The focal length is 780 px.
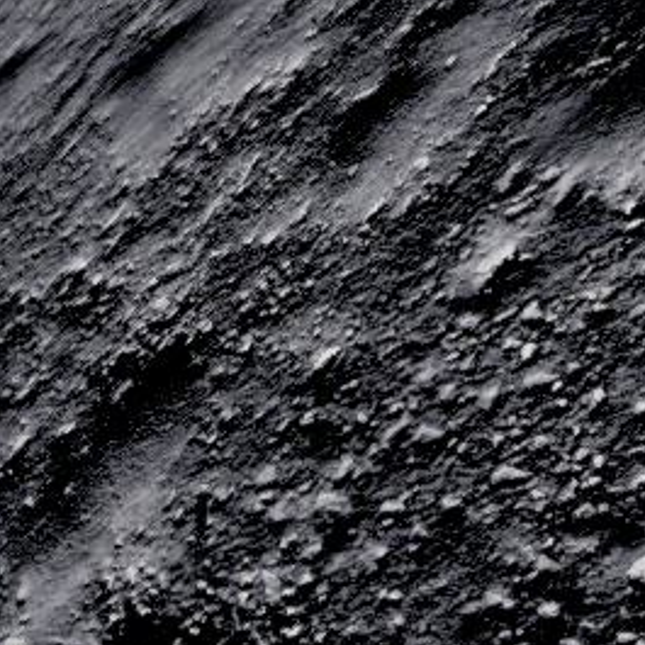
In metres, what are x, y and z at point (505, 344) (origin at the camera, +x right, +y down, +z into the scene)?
(0.43, 0.05, 1.93)

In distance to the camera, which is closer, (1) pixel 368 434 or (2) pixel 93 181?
(1) pixel 368 434

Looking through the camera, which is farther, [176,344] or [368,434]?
[176,344]

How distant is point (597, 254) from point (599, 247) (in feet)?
0.07

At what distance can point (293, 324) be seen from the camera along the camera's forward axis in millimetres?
2516

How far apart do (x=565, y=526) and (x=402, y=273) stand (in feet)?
2.98

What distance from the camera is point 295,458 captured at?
7.25 feet

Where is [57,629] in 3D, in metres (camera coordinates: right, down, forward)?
(-0.88, 1.00, 2.54)

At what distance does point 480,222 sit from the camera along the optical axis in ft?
7.18

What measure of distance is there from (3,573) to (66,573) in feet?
1.46

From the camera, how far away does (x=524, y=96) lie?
7.71 ft

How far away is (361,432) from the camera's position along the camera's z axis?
2097 mm

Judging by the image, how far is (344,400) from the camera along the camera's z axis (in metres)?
2.19

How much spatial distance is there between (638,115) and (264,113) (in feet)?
6.17

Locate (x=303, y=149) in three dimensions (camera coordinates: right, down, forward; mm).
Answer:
(-88, -695, 3080)

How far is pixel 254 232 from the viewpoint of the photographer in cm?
299

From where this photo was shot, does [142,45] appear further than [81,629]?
Yes

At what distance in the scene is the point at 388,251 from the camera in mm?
2389

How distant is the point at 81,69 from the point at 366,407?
5.25 meters

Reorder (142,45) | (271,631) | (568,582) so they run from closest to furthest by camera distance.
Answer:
(568,582)
(271,631)
(142,45)

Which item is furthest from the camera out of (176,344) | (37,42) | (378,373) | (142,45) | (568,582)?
(37,42)

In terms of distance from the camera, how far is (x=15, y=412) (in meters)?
3.60

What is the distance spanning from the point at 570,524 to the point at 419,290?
2.64 ft
